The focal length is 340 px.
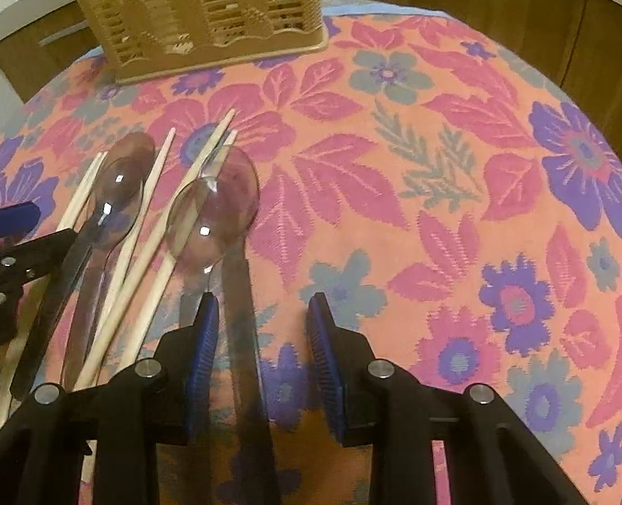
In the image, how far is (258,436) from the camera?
114mm

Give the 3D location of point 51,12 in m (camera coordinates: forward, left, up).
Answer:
(0.297, 0.376, 0.355)

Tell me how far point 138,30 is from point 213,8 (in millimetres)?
62

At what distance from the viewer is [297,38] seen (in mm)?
218

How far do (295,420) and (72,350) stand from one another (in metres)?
0.108

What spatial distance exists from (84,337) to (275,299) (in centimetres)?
9.4

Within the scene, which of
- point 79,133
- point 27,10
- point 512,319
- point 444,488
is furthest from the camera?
point 27,10

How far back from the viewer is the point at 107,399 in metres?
0.060

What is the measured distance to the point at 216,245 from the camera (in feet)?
0.494

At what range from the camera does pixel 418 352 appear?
12.6cm

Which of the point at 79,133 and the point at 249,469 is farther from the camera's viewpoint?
the point at 79,133

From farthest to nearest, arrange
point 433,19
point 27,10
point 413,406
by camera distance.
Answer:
1. point 27,10
2. point 433,19
3. point 413,406

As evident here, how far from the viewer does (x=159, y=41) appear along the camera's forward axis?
20.2 centimetres

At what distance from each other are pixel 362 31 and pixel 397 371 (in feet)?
0.880

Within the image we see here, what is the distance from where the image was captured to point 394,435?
6.1 cm

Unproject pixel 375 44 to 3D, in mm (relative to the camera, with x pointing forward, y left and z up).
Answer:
(229, -56, 161)

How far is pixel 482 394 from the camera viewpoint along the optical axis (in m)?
0.072

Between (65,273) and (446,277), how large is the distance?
0.188 metres

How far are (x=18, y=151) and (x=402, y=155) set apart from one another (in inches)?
12.10

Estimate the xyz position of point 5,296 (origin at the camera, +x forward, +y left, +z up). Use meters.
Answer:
(0.094, 0.119, -0.021)

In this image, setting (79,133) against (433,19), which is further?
(433,19)

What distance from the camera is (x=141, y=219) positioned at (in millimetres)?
161

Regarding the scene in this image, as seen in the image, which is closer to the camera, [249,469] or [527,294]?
[249,469]
